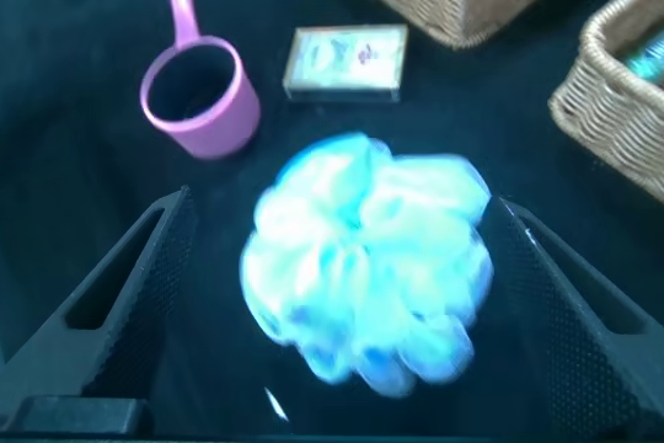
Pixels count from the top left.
> Range to the pouf?
The camera is 0.183 meters from the pouf.
> I'd like to know the width of the pouf.
About 0.129 meters across.
